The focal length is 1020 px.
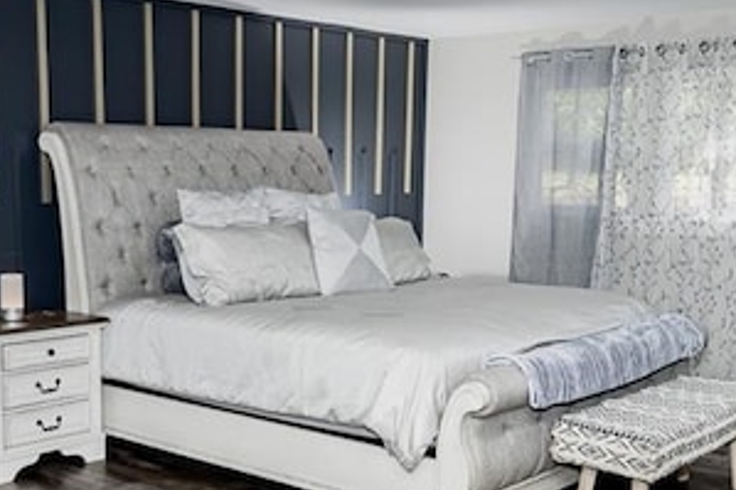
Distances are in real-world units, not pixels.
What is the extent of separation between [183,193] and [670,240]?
299cm

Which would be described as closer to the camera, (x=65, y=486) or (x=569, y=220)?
(x=65, y=486)

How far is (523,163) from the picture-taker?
690cm

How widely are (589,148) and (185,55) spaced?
2583 millimetres

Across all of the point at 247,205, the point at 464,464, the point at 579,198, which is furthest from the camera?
the point at 579,198

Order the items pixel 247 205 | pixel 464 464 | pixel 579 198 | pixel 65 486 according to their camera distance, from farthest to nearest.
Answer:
pixel 579 198, pixel 247 205, pixel 65 486, pixel 464 464

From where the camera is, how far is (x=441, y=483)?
3.58 m

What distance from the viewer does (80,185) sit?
4.83 meters

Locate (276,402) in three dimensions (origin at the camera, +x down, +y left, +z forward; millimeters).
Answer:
(628, 363, 4017)

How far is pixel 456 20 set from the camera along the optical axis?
6465 mm

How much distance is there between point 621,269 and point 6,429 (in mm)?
3906

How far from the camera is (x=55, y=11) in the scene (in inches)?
198

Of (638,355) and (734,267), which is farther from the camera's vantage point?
(734,267)

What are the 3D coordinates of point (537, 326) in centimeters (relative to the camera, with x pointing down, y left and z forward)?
(34, -69, 425)

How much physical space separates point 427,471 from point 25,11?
9.72 ft

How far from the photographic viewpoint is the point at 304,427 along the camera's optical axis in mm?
4028

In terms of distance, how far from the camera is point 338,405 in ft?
12.5

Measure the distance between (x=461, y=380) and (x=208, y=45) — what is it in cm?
295

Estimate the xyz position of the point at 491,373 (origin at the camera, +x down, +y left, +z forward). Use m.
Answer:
(0.45, -0.43, 3.62)

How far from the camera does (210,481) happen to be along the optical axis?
4381 millimetres

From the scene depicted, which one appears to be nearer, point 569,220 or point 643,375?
point 643,375

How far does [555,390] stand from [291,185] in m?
2.61

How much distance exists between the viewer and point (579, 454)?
3703mm
